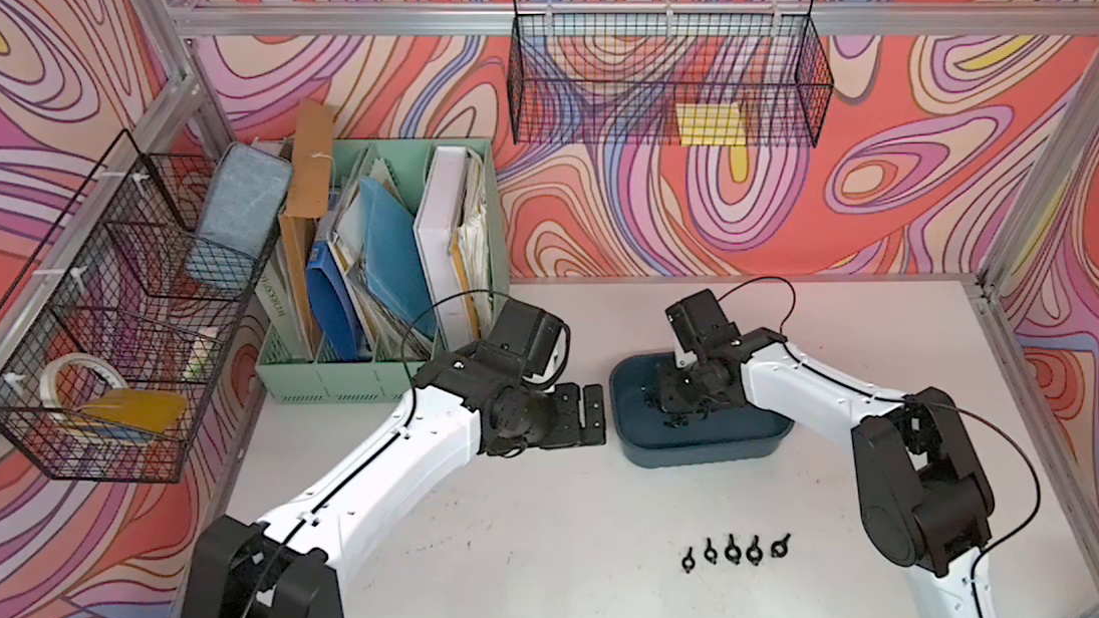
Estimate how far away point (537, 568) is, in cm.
92.3
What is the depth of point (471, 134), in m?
1.058
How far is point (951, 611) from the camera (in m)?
0.617
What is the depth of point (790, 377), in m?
0.712
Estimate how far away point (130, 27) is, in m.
0.862
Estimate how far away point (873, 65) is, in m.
0.991
